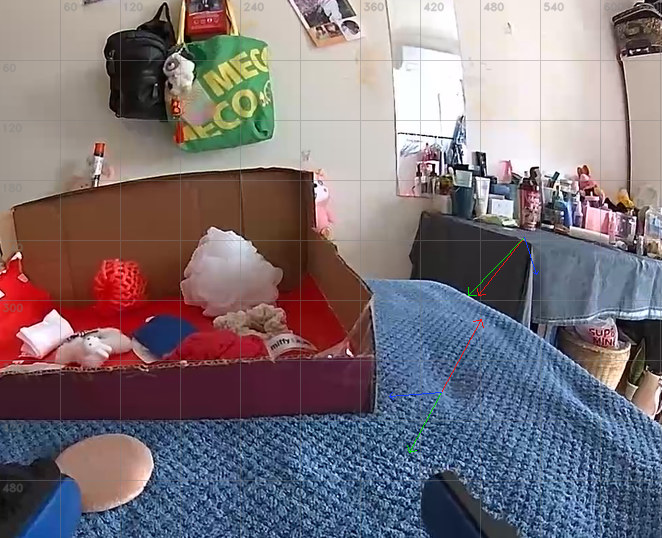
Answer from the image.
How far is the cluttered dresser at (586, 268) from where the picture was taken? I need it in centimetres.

95

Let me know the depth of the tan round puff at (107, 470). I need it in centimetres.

15

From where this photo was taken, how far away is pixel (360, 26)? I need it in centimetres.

137

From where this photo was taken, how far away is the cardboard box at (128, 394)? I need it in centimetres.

19

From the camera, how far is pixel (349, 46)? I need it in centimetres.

138

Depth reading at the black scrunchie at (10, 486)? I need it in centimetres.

11

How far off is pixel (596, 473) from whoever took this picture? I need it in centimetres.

17

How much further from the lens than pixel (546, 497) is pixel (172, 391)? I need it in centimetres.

5

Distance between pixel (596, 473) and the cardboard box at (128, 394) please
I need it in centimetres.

26

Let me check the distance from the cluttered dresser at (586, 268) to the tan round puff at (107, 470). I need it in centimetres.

113

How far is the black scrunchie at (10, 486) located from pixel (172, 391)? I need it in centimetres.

10

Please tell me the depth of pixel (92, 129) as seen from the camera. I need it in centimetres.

125

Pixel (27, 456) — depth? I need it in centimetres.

16

